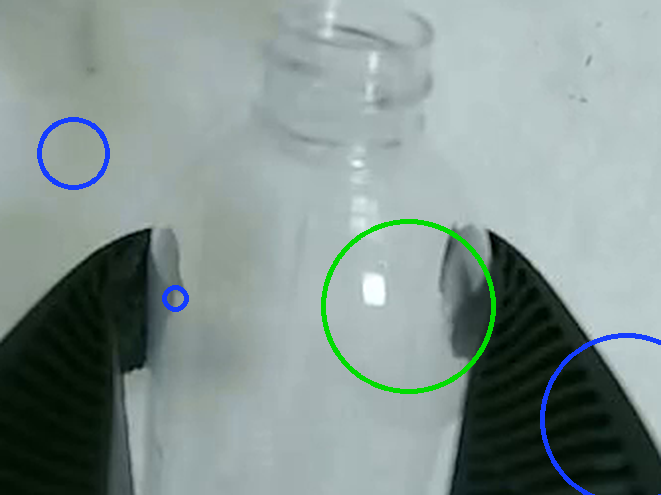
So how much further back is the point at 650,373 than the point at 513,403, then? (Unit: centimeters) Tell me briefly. 9.4 cm more distance.
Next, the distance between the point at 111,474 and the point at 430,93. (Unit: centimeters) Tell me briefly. About 9.5 cm.
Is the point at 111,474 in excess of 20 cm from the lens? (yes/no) No
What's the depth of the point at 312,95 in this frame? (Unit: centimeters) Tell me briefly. Close to 15.6 cm.
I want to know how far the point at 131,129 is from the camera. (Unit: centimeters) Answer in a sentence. I'd estimate 16.0 cm.
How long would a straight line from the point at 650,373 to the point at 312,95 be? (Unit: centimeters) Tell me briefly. Just about 9.8 cm.
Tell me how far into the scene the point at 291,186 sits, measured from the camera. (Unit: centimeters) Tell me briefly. 15.9 cm, roughly.
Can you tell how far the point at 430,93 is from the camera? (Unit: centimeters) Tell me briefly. About 16.2 cm.
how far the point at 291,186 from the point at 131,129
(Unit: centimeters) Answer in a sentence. My estimate is 3.1 cm.
